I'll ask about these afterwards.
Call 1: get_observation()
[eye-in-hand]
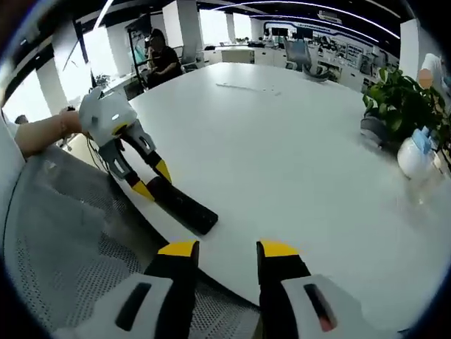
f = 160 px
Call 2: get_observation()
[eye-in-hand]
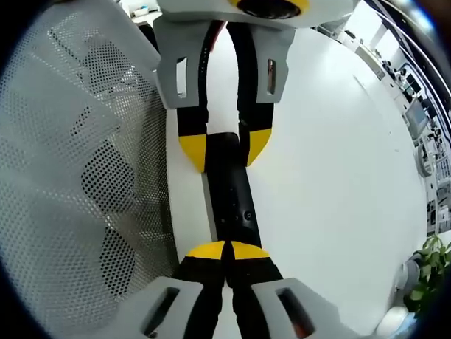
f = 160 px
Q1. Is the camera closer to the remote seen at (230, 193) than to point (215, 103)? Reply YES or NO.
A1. YES.

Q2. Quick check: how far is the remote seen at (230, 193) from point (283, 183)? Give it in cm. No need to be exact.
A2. Approximately 6 centimeters.

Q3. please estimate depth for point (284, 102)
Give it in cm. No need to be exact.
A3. Approximately 20 centimeters.

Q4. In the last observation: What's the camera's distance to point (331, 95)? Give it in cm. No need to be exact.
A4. Approximately 24 centimeters.

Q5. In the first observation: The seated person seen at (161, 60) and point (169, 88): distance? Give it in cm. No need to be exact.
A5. Approximately 167 centimeters.

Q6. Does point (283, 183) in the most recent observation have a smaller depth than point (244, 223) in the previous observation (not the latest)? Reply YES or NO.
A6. YES.

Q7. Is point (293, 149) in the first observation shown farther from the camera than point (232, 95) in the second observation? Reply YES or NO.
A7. YES.

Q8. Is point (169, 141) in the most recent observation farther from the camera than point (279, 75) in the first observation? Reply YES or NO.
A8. NO.

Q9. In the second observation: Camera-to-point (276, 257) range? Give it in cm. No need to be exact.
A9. Approximately 13 centimeters.

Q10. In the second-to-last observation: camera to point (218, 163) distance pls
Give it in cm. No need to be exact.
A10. Approximately 30 centimeters.

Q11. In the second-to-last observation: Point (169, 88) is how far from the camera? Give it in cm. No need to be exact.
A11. Approximately 74 centimeters.

